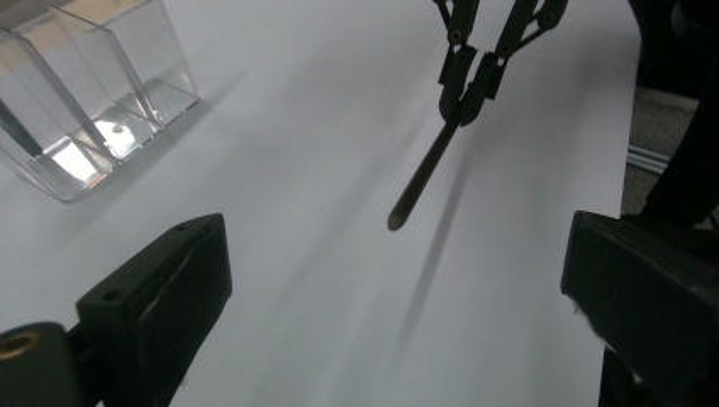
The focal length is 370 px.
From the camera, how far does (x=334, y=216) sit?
245mm

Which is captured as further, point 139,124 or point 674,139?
point 674,139

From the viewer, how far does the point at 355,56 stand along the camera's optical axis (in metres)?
0.349

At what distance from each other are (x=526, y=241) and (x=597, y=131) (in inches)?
5.35

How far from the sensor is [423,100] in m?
0.315

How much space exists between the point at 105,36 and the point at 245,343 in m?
0.196

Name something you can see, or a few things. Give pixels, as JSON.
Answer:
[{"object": "rod", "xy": [424, 175]}]

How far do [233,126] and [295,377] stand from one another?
0.194 m

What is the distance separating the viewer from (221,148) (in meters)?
0.276

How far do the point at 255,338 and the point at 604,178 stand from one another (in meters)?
0.265

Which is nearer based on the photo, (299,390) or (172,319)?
(172,319)

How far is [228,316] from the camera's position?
0.204 m

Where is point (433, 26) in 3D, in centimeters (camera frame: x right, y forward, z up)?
(7.7, 38.5, 18.7)

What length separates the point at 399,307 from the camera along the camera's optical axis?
21.1 cm

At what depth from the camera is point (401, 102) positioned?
0.313 metres

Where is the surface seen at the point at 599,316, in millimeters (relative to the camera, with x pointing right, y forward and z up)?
(53, 82, -25)

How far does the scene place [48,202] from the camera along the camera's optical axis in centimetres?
24.2

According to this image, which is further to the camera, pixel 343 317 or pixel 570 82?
pixel 570 82
